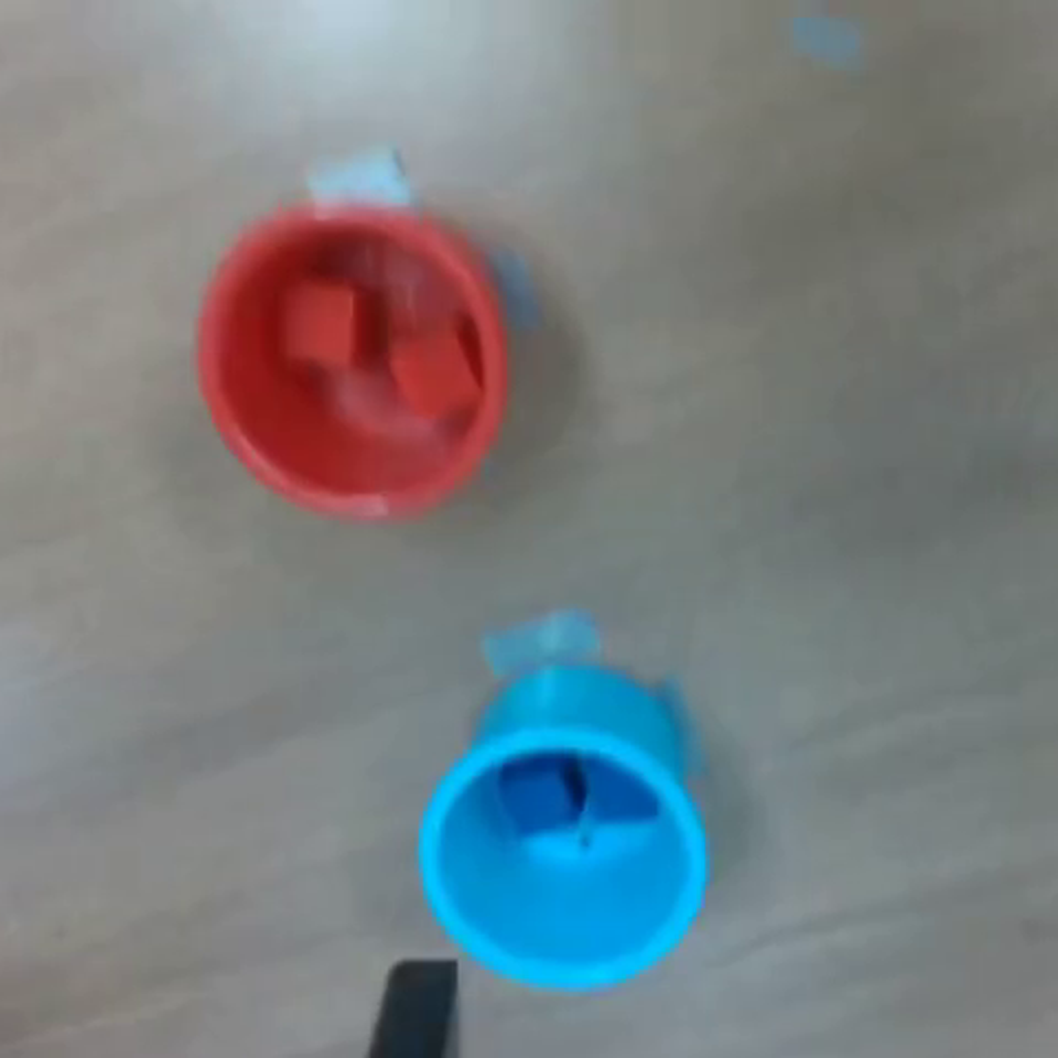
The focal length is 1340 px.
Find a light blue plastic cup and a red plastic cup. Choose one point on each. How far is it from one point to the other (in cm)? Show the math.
Light blue plastic cup: at (560, 847), depth ~ 54.2 cm
Red plastic cup: at (322, 424), depth ~ 47.1 cm
Gap in the image plane ~ 18.4 cm
Depth gap = 54.2 - 47.1 = 7.1 cm
Distance = sqrt(gap in the image plane**2 + depth gap**2) = sqrt(18.4**2 + 7.1**2) = 19.7 cm
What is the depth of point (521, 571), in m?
0.508
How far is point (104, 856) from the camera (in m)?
0.567
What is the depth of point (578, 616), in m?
0.512
